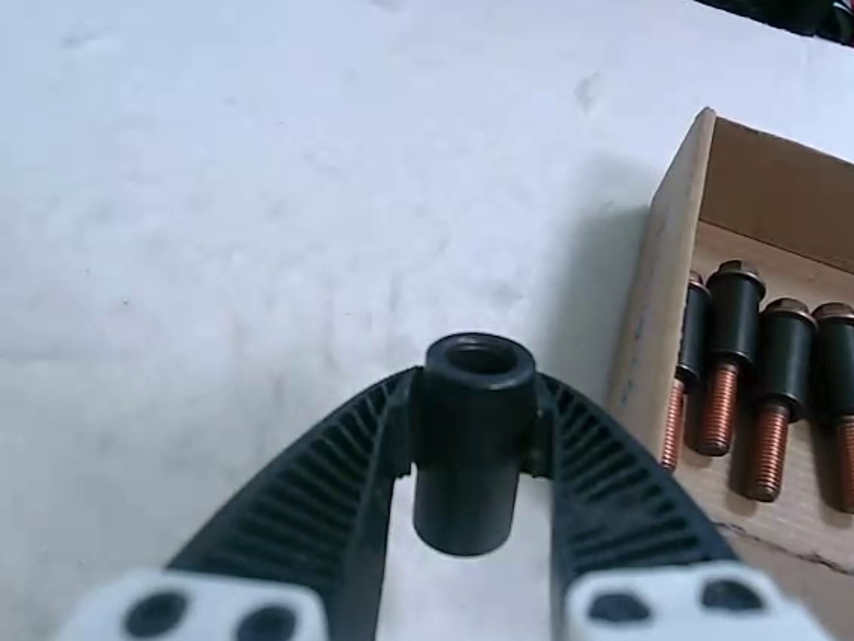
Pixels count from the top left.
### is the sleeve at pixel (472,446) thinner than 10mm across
no

